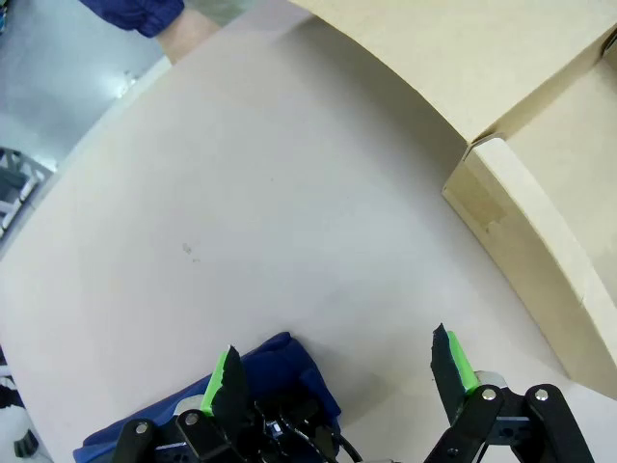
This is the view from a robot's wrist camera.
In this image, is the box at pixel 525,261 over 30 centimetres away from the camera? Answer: no
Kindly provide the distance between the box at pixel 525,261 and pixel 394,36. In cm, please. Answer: approximately 14.9 centimetres
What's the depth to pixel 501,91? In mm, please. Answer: approximately 153 millimetres
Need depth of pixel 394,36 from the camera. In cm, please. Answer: approximately 17.3 centimetres
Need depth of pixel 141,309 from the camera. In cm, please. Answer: approximately 26.3 centimetres
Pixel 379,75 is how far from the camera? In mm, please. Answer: approximately 259 millimetres
